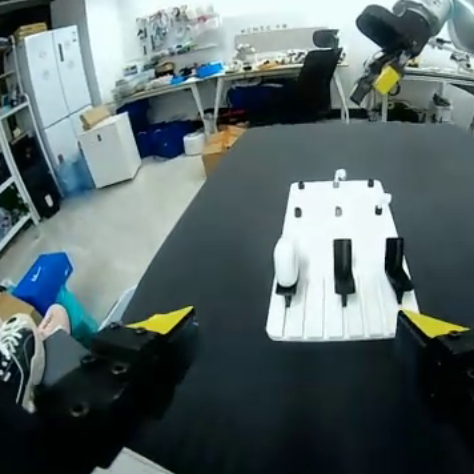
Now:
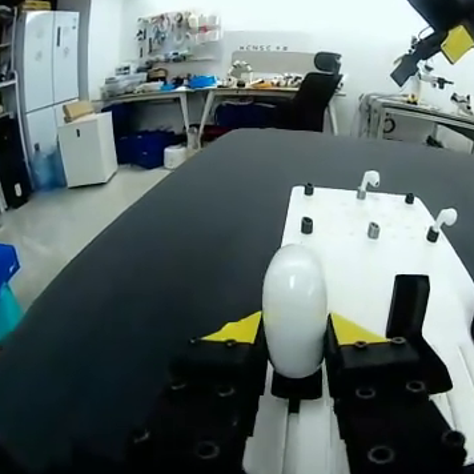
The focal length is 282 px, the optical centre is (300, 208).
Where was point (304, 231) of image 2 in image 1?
[296, 216]
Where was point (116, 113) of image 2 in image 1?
[132, 112]
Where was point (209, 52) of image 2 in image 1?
[212, 40]
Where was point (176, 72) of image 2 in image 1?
[183, 63]
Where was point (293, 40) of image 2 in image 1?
[291, 18]
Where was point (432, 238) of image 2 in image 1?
[378, 212]
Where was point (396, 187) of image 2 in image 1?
[365, 173]
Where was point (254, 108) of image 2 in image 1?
[263, 89]
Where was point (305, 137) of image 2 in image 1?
[303, 132]
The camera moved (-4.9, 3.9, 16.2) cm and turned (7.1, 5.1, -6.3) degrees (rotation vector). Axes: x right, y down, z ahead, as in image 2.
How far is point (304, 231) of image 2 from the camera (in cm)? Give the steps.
Match in image 1: (296, 216)
Lens distortion: small
Corrected for the turn = (296, 216) rotated by (-7.1, -5.1, 6.3) degrees = (268, 249)
Parallax in x = 268 − 304 = -36 px
Pixels from centre = 268 − 300 = -32 px
Depth = (focal length × move right − pixels from centre × move ahead) ÷ parallax = (282 × (-4.9) − (-32) × 16.2) ÷ (-36) = (-1381.8 − (-518.4)) ÷ (-36) = -863.4 ÷ (-36) = 24.0 cm
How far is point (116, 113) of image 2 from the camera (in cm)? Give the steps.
Match in image 1: (132, 112)
Lens distortion: too large to triangulate
Estimated depth ≈ 244.7 cm
